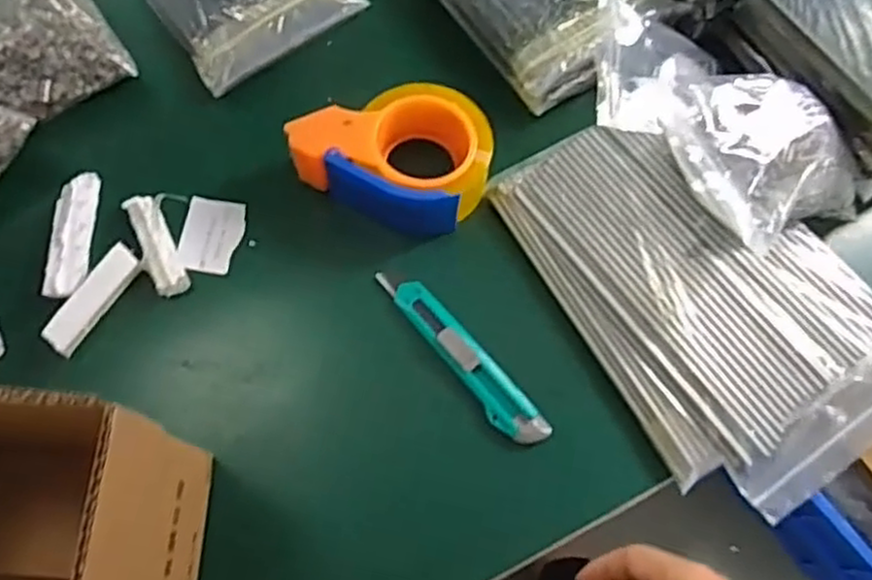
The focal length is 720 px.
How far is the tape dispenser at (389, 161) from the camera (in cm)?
54.4
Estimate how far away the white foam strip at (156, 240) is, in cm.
54.2
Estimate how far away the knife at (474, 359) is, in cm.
51.4
